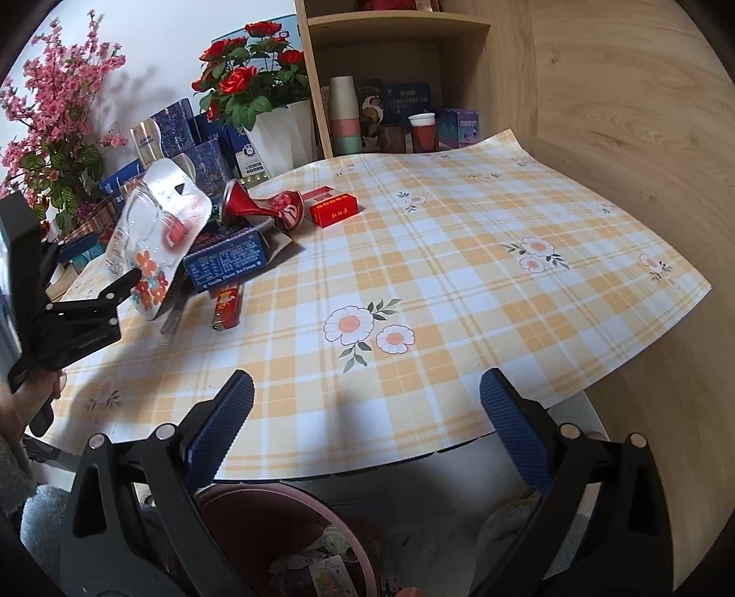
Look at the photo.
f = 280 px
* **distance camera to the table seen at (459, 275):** 24.1 cm
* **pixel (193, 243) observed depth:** 25.5 cm
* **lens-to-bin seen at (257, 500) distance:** 26.7 cm
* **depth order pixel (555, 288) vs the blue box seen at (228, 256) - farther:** the blue box seen at (228, 256)
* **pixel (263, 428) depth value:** 15.5 cm
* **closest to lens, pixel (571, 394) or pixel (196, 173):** pixel (571, 394)
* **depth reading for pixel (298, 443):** 14.6 cm
